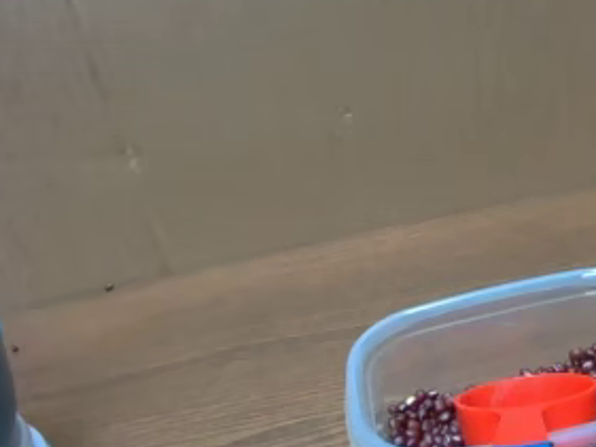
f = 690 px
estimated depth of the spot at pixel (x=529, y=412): 10 inches
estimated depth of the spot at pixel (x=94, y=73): 23 inches
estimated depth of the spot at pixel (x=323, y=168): 24 inches
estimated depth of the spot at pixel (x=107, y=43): 23 inches
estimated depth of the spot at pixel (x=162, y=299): 24 inches
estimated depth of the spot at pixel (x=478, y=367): 14 inches
